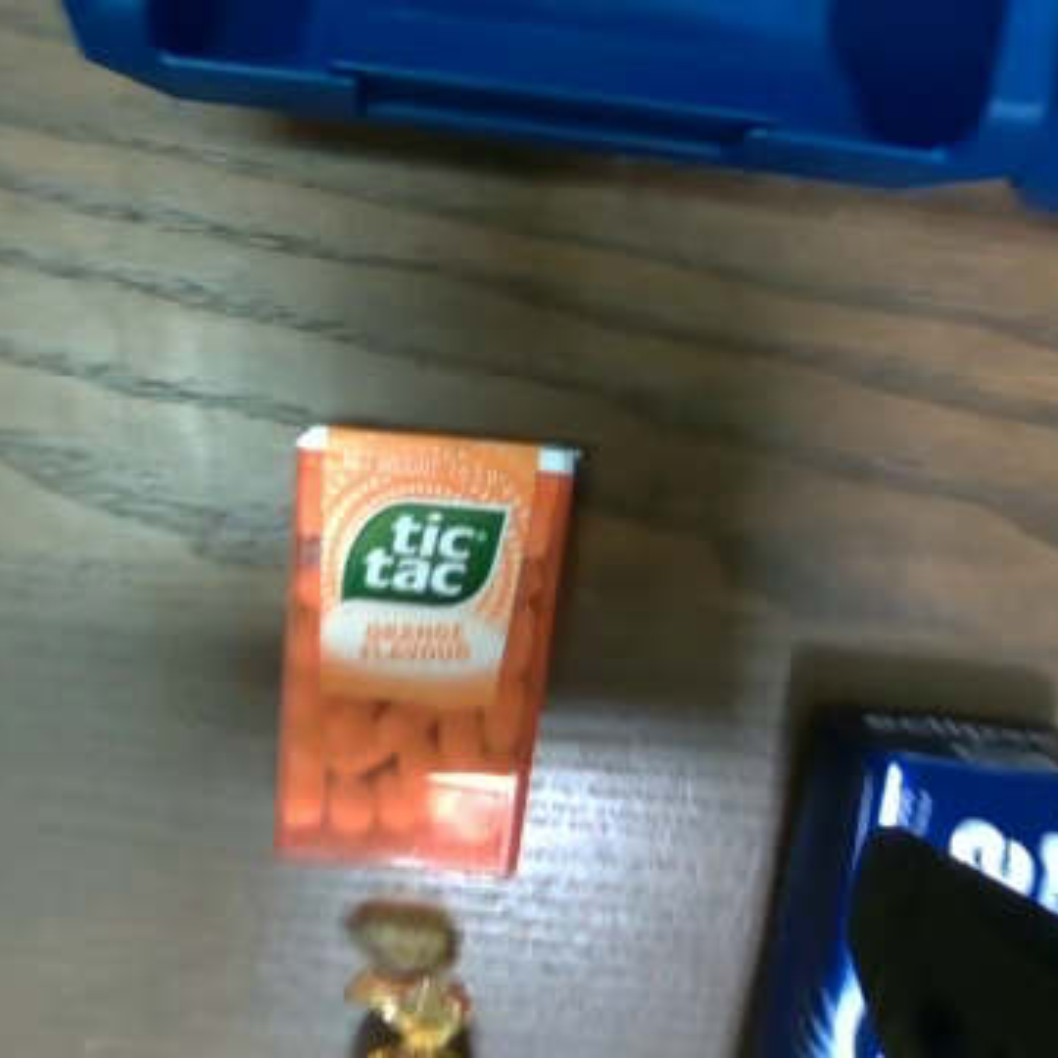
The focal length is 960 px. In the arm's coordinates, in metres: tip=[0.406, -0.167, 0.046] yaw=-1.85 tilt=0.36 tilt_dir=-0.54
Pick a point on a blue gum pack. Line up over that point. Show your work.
Blue gum pack: at (1009, 803)
Spot straight below the gripper: (386, 743)
Offset right in the image ≈ 0.084 m
Offset up in the image ≈ -0.004 m
Image right, in the arm's axes = (cos(yaw), sin(yaw)) = (cos(-1.85), sin(-1.85)) = (-0.276, -0.961)
Image up, in the arm's axes = (-sin(yaw), cos(yaw)) = (0.961, -0.276)
Move = offset right · image right + offset up · image up = 0.084 · (-0.276, -0.961) + (-0.004) · (0.961, -0.276) = (-0.027, -0.080) m
New position = tip + move = (0.406, -0.167) + (-0.027, -0.080) = (0.379, -0.247) m
Distance to move = √((-0.027)² + (-0.080)²) = 0.084 m
Already lined up (within 0.02 m)? 0.084 ≥ 0.02, so no
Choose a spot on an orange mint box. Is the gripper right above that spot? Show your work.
Orange mint box: at (433, 648)
Spot straight below the gripper: (386, 743)
Offset right in the image ≈ 0.007 m
Offset up in the image ≈ 0.015 m
Image right, in the arm's axes = (cos(yaw), sin(yaw)) = (cos(-1.85), sin(-1.85)) = (-0.276, -0.961)
Image up, in the arm's axes = (-sin(yaw), cos(yaw)) = (0.961, -0.276)
Move = offset right · image right + offset up · image up = 0.007 · (-0.276, -0.961) + 0.015 · (0.961, -0.276) = (0.012, -0.011) m
New position = tip + move = (0.406, -0.167) + (0.012, -0.011) = (0.418, -0.178) m
Distance to move = √(0.012² + (-0.011)²) = 0.016 m
Lined up (within 0.02 m)? 0.016 < 0.02, so yes
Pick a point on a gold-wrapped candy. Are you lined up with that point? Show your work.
Gold-wrapped candy: at (409, 994)
Spot straight below the gripper: (386, 743)
Offset right in the image ≈ 0.004 m
Offset up in the image ≈ -0.044 m
Image right, in the arm's axes = (cos(yaw), sin(yaw)) = (cos(-1.85), sin(-1.85)) = (-0.276, -0.961)
Image up, in the arm's axes = (-sin(yaw), cos(yaw)) = (0.961, -0.276)
Move = offset right · image right + offset up · image up = 0.004 · (-0.276, -0.961) + (-0.044) · (0.961, -0.276) = (-0.043, 0.008) m
New position = tip + move = (0.406, -0.167) + (-0.043, 0.008) = (0.363, -0.159) m
Distance to move = √((-0.043)² + 0.008²) = 0.044 m
Lined up (within 0.02 m)? 0.044 ≥ 0.02, so no
